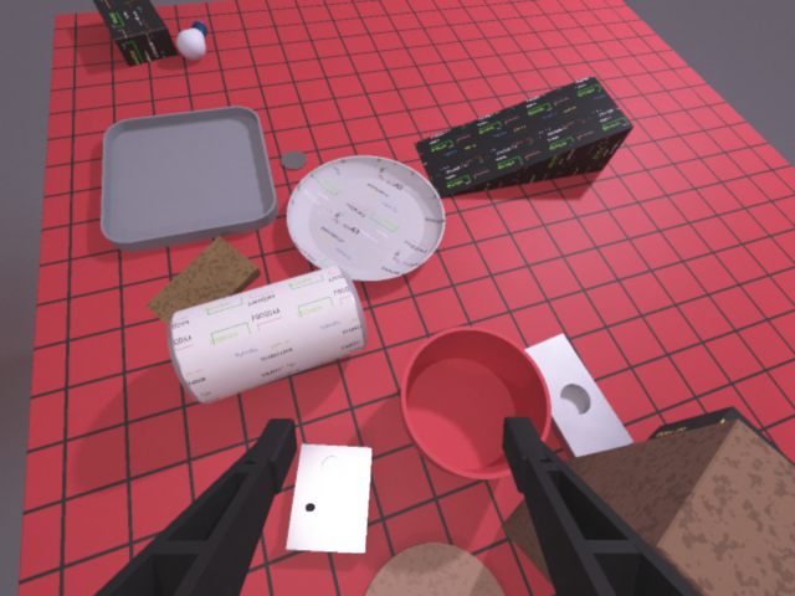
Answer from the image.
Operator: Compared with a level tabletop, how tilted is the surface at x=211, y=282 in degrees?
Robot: 9°.
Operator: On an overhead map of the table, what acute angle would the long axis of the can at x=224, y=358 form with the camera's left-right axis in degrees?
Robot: 22°.
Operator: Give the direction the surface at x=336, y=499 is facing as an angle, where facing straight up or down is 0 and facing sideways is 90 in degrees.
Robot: 0°.
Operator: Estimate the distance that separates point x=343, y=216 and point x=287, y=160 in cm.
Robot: 9 cm.
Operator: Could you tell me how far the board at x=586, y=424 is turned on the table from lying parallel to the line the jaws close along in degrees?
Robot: 67°.
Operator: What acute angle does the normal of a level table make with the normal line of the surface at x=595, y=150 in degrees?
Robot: 90°.
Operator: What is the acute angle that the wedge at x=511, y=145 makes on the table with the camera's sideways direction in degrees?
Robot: 16°.
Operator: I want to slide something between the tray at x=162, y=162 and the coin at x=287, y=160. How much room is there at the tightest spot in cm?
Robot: 1 cm.
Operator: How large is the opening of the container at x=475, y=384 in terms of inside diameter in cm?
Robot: 9 cm.
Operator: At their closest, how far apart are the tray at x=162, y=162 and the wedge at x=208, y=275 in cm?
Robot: 1 cm.
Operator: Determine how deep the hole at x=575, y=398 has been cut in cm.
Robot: 1 cm.
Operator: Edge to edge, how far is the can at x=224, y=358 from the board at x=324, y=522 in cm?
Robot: 5 cm.
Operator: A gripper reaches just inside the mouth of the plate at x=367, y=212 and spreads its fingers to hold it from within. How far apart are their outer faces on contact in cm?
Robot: 14 cm.
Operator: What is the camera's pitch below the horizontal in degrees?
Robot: 62°.
